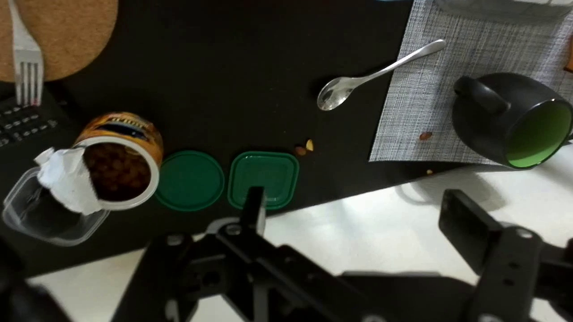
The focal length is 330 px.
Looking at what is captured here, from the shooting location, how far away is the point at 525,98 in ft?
1.168

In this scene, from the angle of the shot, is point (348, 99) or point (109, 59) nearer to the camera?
point (109, 59)

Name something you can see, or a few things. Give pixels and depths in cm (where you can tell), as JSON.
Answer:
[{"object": "can", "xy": [154, 138], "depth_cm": 34.8}, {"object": "spoon", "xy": [338, 92], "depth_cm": 38.1}, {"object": "clear plastic tub", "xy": [49, 223]}, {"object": "brown nut", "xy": [301, 150], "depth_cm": 42.7}, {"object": "round green lid", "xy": [190, 180], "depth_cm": 41.4}]

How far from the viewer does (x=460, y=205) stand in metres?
0.142

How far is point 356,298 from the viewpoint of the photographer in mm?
74

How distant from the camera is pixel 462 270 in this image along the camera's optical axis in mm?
394

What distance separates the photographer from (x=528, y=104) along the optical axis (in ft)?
1.149

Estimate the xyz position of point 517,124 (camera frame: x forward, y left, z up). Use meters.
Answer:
(0.350, -0.244, 0.041)

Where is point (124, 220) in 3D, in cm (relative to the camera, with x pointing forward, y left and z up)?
(42.3, 21.1, -7.5)

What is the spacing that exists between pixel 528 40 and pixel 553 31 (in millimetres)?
35

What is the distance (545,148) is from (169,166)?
0.440 meters

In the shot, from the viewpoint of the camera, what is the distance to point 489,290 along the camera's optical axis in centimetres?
7.8

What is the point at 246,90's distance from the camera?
0.373 metres

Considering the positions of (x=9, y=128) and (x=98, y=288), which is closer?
(x=9, y=128)

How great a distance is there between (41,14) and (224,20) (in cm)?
15.8

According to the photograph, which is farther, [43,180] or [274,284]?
[43,180]

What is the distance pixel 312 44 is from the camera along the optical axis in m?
0.362

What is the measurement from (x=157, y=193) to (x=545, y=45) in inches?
21.13
